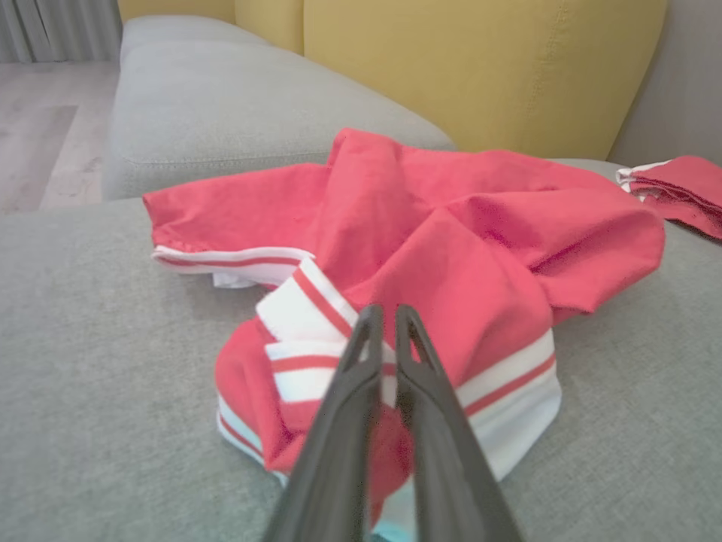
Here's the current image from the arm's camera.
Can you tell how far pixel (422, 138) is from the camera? 644 millimeters
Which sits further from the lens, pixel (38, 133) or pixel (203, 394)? pixel (38, 133)
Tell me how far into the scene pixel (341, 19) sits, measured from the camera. 1120 millimeters
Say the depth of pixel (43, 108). 1773 millimeters
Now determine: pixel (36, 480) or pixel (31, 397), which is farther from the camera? pixel (31, 397)
